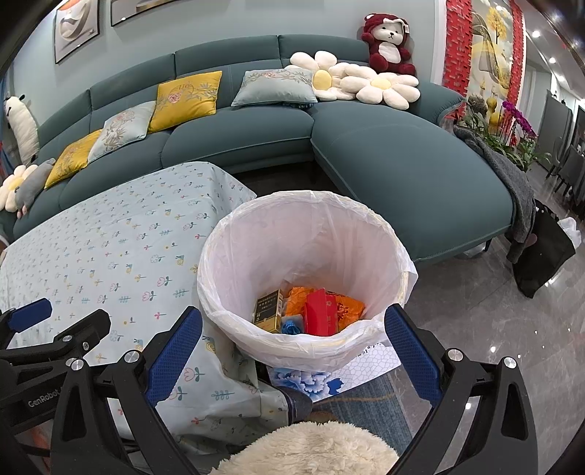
[request] What's the distance from my viewpoint to the bin at pixel 310,336 (centimetres)? Roughly is fine.
[reply] Around 19 centimeters.
[request] What's the camera's distance to the trash at pixel 314,311 (centimetres)? Roughly is fine.
[reply] Around 34 centimeters.
[request] Which of the two, the spot at pixel 393,225 or the spot at pixel 175,106, is further from the camera?
[reply] The spot at pixel 175,106.
